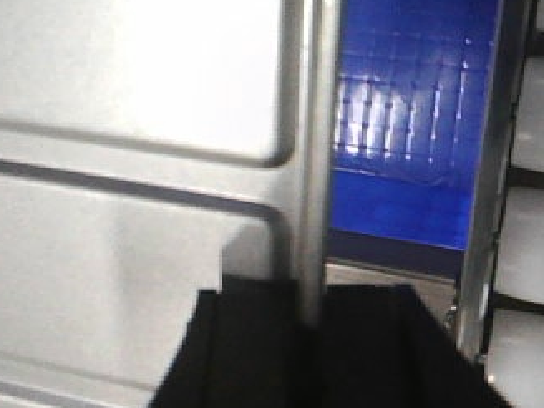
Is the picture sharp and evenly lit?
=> No, it is soft and grainy, with bright glare on the pale panel and the gripper in deep shadow.
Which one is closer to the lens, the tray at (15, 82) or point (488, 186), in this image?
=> tray at (15, 82)
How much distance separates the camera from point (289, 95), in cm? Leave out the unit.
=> 12.0
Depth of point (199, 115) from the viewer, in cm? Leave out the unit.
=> 12.6
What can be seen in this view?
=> There are pale metallic panels with raised edges, a shiny blue surface with a grid pattern, a row of whitish blocks or keys, and dark gripper fingers.
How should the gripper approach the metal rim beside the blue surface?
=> Move in slowly with the fingers open on either side of the rim, then close gently so it isn't bent or scraped.
